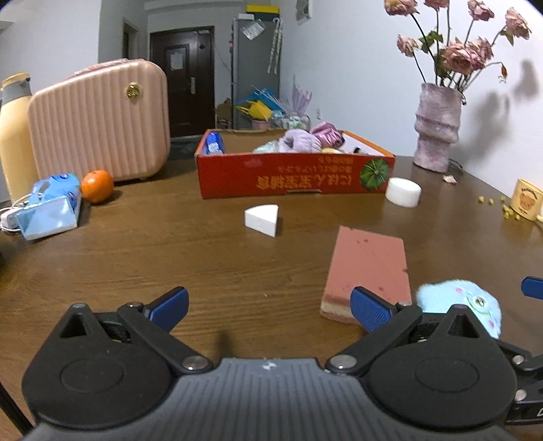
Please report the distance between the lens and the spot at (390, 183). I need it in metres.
0.388 metres
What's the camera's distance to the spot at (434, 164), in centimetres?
56.9 centimetres
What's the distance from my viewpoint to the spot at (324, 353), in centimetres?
16.7 centimetres
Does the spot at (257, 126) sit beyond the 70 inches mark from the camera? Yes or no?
Yes
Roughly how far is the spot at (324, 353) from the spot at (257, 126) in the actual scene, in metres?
2.660 metres
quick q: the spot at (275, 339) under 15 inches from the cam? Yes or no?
Yes
